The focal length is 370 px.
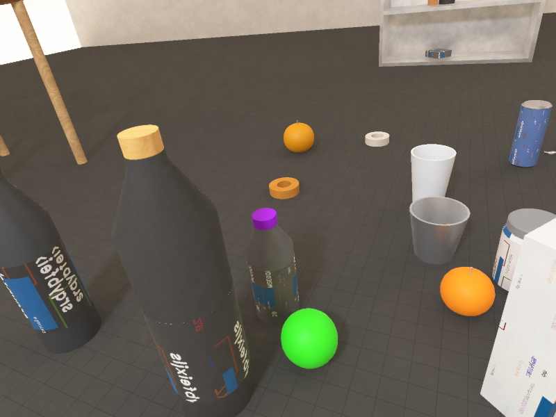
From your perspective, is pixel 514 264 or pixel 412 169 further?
pixel 412 169

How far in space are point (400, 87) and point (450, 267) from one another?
1.099m

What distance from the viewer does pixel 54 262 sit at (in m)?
0.454

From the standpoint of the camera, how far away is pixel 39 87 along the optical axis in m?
2.422

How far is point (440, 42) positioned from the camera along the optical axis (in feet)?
6.095

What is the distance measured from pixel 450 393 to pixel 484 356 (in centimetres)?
7.0

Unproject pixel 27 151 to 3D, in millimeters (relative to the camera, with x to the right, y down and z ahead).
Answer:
(-869, -199, 1289)

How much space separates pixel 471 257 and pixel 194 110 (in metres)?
1.222

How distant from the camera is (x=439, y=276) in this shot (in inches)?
21.61

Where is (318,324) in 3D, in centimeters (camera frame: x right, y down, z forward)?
(4.6, 13.0, 41.6)

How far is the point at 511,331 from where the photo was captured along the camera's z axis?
1.084 ft

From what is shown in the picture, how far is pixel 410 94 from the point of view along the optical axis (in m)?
1.378

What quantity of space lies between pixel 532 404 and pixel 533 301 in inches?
4.36

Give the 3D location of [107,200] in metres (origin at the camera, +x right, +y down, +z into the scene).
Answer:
(-0.408, -0.019, 0.889)

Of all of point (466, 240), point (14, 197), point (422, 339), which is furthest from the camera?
point (466, 240)

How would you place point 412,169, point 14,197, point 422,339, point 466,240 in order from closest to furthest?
point 14,197, point 422,339, point 466,240, point 412,169

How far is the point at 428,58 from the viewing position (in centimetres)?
182.2

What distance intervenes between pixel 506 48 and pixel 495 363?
1.889 metres

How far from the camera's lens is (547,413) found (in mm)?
325

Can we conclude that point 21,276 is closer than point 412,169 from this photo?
Yes

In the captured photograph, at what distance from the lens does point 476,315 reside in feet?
1.522

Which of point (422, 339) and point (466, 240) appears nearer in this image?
point (422, 339)

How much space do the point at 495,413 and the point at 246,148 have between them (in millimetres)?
864
